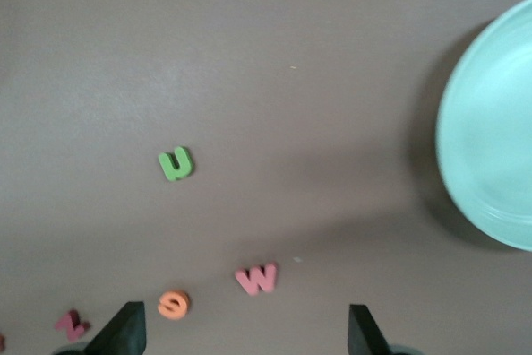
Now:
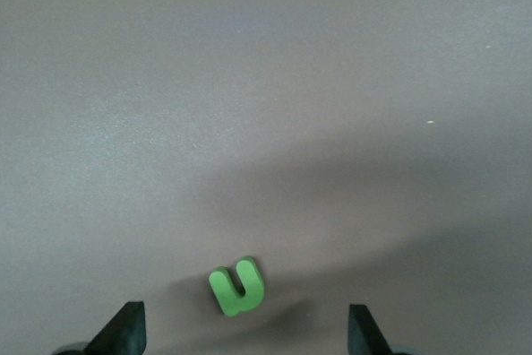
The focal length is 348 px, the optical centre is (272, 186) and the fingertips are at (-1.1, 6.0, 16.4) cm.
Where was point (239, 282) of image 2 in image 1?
[176, 160]
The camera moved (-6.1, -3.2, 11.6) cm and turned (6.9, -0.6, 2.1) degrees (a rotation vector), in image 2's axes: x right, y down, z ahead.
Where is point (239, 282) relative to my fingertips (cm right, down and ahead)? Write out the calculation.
In image 1: (176, 160)
Lens distortion: small
Without the rotation = (176, 160) rotated by (-6.9, 0.6, -2.1) degrees = (180, 205)
Parallax in y = 205 - 282 = -77 px
Pixels from centre = 205 - 186 = 19 px
Depth = (focal length * move down - pixels from centre * move ahead) / parallax = (348 * (-3.2) - 19 * 11.6) / (-77) = (-1113.6 - 220.4) / (-77) = -1334 / (-77) = 17.3 cm
Right of the camera = (x - centre x) * depth / focal length = (239 - 272) * 17.3 / 348 = -1.6 cm
Down from the camera = (y - centre y) * depth / focal length = (282 - 186) * 17.3 / 348 = 4.8 cm
From the fingertips = (right, down, depth) - fingertips = (-1.6, 4.8, 17.3) - (-1.1, 6.0, 16.4) = (-0.5, -1.2, 0.9) cm
Would closing now pinch that exact spot? maybe
